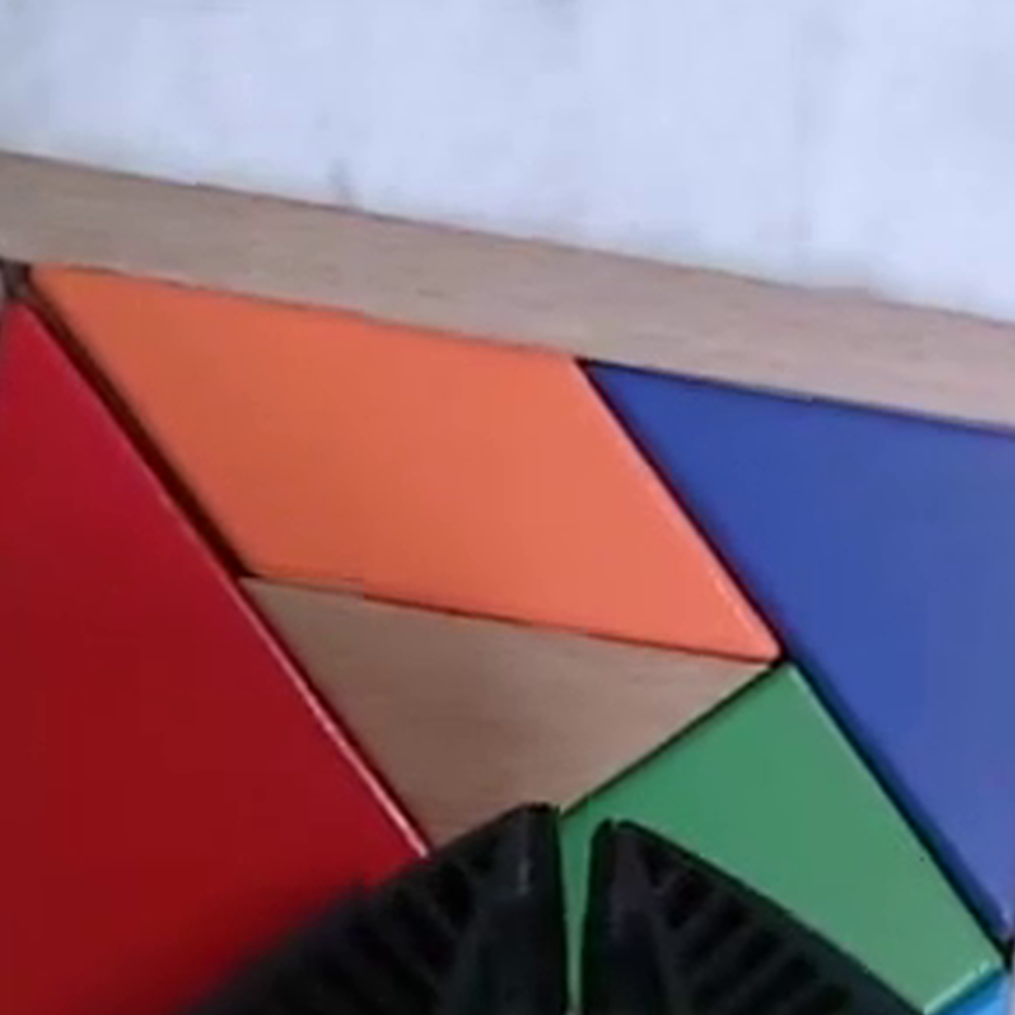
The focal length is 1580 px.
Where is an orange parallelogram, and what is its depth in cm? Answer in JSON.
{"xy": [397, 463], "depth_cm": 14.4}
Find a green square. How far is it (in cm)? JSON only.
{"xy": [785, 848], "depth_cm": 14.4}
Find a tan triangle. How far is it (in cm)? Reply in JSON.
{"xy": [502, 708], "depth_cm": 14.3}
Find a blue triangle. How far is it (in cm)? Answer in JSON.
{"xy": [911, 603], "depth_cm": 14.4}
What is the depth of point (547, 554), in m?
0.14
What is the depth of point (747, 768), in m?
0.14
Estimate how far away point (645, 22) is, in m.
0.15
